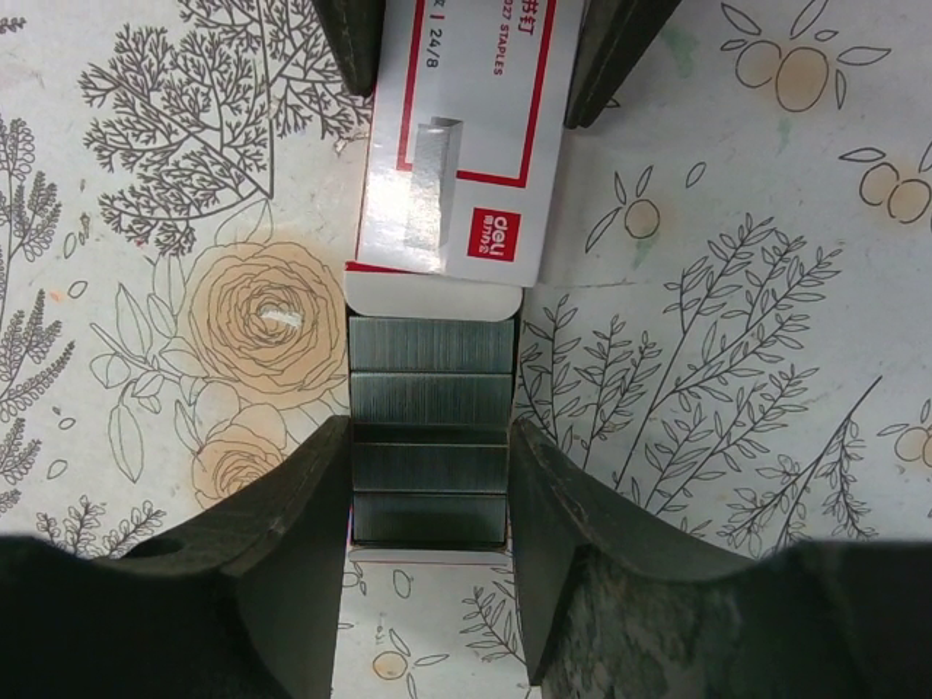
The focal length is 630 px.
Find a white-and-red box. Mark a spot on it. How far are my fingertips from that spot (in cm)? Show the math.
Where the fingertips would meet: pixel (430, 434), depth: about 14.9 cm
White-and-red box: pixel (476, 54), depth: about 12.2 cm
Ahead = object depth - fingertip depth = 12.2 - 14.9 = -2.7 cm
Right of the fingertips: about 0.9 cm
Down from the fingertips: about -7.7 cm
Distance = sqrt(ahead^2 + right^2 + down^2) = sqrt((-2.7)^2 + 0.9^2 + (-7.7)^2) = 8.2 cm
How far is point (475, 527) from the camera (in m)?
0.150
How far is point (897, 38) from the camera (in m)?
0.130
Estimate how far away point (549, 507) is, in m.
0.090
